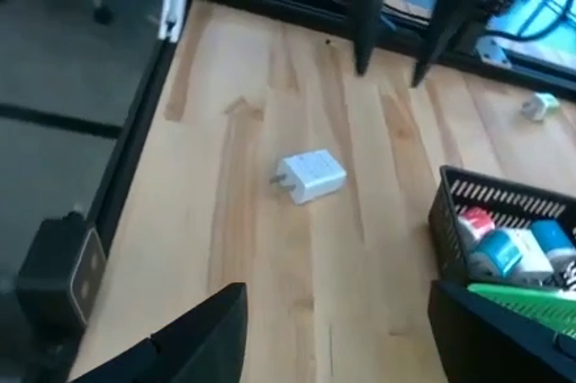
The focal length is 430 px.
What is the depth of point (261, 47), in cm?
49.5
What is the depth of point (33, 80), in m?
1.47
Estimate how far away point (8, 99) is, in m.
1.38
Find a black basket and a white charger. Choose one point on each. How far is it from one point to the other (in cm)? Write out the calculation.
Black basket: pixel (516, 203), depth ≈ 38.0 cm
White charger: pixel (309, 177), depth ≈ 34.8 cm
Gap in the image plane ≈ 18.6 cm
Depth gap = 38.0 − 34.8 = 3.2 cm
Distance = √(gap in the image plane² + depth gap²) = √(18.6² + 3.2²) = 18.9 cm
